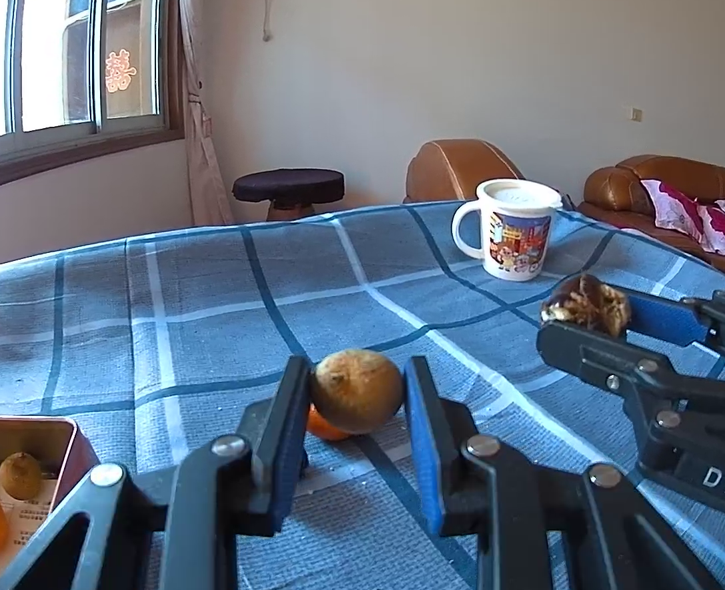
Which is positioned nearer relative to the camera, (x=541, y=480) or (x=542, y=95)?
(x=541, y=480)

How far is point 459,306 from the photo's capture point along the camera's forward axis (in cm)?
39.2

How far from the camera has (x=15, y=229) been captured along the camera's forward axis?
958mm

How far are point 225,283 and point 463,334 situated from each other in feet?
0.747

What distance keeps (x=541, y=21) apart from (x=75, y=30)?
2.586 metres

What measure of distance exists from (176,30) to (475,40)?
5.839 feet

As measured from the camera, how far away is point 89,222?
1.374 m

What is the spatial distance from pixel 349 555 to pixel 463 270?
369 millimetres

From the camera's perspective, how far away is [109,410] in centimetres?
23.8

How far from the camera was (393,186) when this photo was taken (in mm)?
2484

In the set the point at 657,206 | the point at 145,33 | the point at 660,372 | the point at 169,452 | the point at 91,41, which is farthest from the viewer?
the point at 657,206

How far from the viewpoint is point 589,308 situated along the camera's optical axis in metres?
0.141

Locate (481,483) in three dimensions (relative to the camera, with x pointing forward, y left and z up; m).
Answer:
(0.075, -0.024, -0.039)

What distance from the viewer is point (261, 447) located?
0.081 meters

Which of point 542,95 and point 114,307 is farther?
point 542,95

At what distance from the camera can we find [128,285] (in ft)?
1.160

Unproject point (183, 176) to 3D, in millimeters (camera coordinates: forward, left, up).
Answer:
(2148, 1044, 678)

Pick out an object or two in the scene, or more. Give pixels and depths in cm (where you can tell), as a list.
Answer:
- mandarin (325, 426)
- blue checked tablecloth (208, 316): 35.3 cm
- round brown fruit (358, 391): 11.0 cm
